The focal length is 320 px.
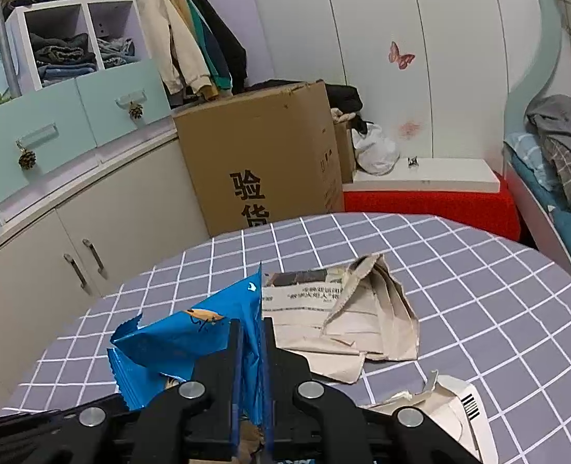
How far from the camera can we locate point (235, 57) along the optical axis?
1.227 metres

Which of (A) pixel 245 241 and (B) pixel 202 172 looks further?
(B) pixel 202 172

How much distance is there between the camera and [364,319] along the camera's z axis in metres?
0.229

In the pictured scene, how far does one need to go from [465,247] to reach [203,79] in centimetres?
110.2

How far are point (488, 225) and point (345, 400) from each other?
1338mm

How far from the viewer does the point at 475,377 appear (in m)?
0.173

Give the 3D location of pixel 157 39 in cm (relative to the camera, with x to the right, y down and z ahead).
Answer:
(-46.1, -74.3, 98.3)

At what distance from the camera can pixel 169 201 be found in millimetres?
1023

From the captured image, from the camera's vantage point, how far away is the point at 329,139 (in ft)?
3.581

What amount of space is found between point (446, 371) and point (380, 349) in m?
0.052

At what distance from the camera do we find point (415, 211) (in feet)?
3.979

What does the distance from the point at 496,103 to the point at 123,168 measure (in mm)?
1572

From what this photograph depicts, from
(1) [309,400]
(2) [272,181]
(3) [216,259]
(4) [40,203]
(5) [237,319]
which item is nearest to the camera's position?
(1) [309,400]

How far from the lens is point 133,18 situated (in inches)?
36.78

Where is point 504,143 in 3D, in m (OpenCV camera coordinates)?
(1.066, -0.433, 1.233)

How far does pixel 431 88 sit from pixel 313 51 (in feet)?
1.907

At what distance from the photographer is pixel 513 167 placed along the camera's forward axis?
3.803 feet

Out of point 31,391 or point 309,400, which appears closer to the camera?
point 309,400

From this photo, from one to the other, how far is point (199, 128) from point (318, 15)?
2.845ft

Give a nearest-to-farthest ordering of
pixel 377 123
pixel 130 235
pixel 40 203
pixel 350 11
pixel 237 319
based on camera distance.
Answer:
pixel 237 319 < pixel 40 203 < pixel 130 235 < pixel 350 11 < pixel 377 123

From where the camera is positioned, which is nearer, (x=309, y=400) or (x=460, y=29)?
(x=309, y=400)

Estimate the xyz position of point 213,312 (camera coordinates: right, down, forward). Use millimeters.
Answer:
(-30, 34, 130)

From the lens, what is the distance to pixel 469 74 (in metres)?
1.167
